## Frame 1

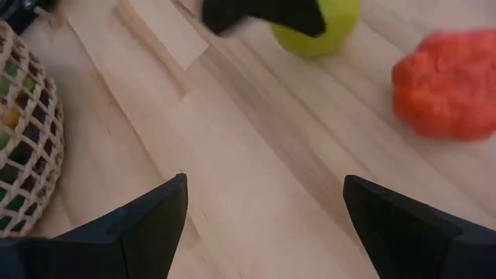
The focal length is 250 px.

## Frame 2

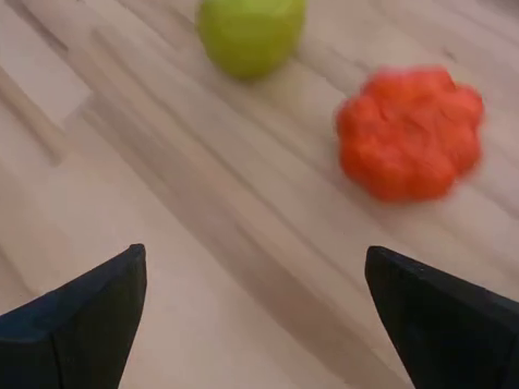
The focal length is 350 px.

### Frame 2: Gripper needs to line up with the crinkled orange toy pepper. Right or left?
Right.

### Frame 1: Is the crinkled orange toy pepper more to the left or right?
Right.

